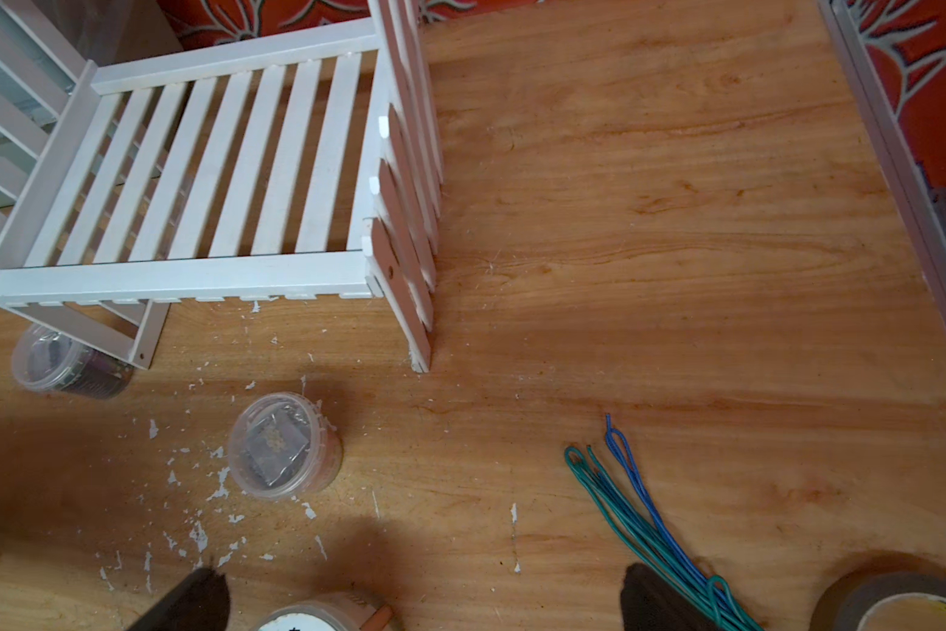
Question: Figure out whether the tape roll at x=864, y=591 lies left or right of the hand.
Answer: right

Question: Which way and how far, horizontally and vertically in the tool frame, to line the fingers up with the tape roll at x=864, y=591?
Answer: right: 249 mm, then down: 126 mm

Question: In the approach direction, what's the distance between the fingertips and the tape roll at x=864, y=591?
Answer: about 90 mm

